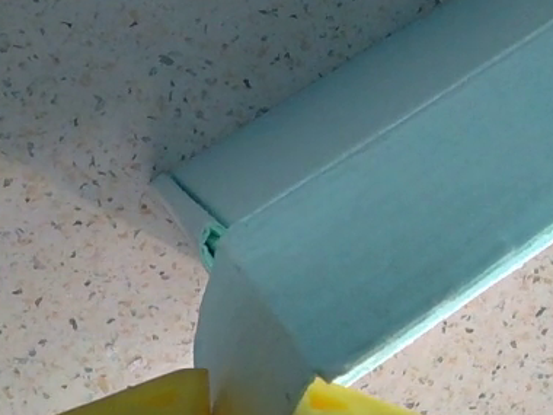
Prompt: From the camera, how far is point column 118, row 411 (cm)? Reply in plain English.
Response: Point column 118, row 411 appears at a camera distance of 7.4 cm.

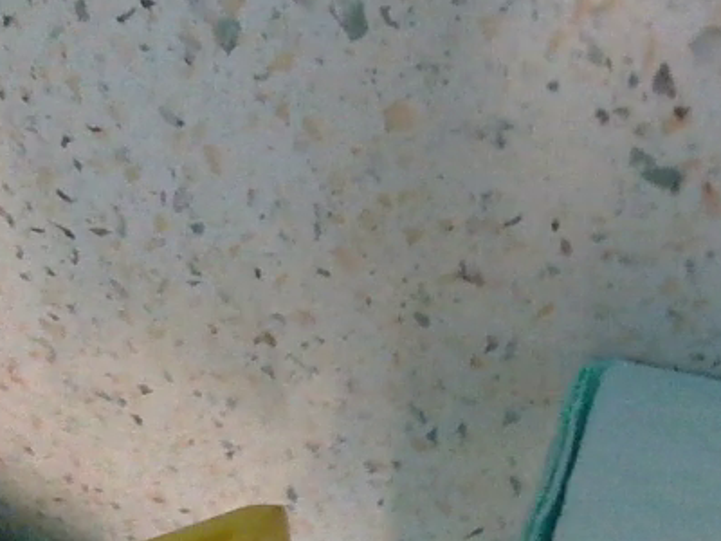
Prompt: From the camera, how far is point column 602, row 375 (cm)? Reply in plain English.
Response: Point column 602, row 375 appears at a camera distance of 7.7 cm.

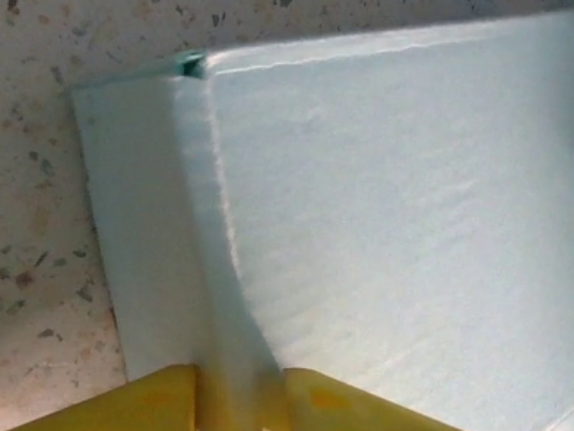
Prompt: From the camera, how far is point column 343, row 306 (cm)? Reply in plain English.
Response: Point column 343, row 306 appears at a camera distance of 10.2 cm.

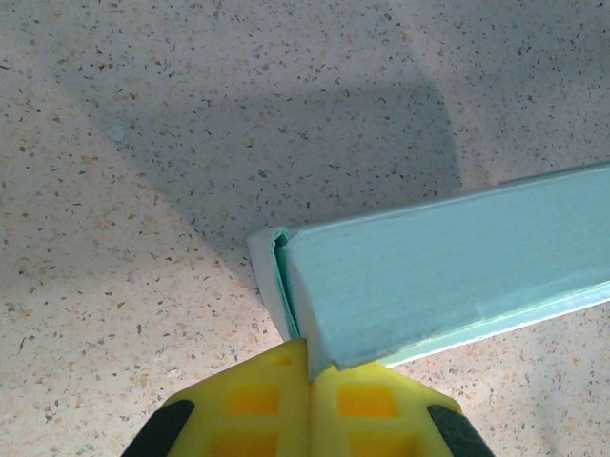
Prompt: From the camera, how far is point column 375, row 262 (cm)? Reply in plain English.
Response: Point column 375, row 262 appears at a camera distance of 9.3 cm.

